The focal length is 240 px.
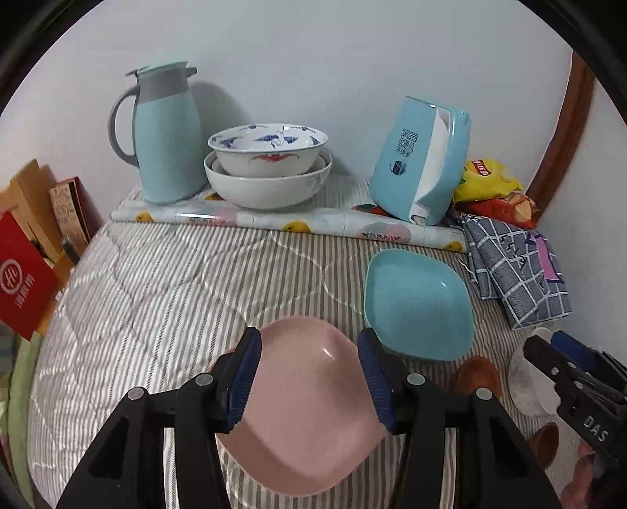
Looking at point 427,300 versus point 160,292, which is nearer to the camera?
point 160,292

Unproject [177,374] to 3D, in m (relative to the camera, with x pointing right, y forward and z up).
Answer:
(-0.132, 0.200, -0.102)

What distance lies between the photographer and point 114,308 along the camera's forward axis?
23.0 centimetres

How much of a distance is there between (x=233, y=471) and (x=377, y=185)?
0.427m

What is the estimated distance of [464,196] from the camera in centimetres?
36.4

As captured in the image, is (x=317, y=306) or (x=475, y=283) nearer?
(x=317, y=306)

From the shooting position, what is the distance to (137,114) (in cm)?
23.2

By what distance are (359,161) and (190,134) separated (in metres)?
0.322

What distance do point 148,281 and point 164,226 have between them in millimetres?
106

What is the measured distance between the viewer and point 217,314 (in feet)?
0.812

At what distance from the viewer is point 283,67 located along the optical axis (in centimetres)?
29.9

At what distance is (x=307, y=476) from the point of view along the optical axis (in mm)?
150

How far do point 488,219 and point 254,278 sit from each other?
37.1 centimetres

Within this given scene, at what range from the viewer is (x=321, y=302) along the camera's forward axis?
0.270m

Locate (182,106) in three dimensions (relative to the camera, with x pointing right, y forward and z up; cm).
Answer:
(-19.0, 26.0, 24.9)

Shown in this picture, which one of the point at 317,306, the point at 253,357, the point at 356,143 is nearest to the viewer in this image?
the point at 253,357

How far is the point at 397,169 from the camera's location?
32.2 centimetres

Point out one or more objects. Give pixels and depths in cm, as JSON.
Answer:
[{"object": "blue plate", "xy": [419, 305], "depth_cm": 27.5}, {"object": "pink plate", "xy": [302, 407], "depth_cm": 19.2}, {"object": "light blue jug", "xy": [165, 133], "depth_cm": 26.7}]
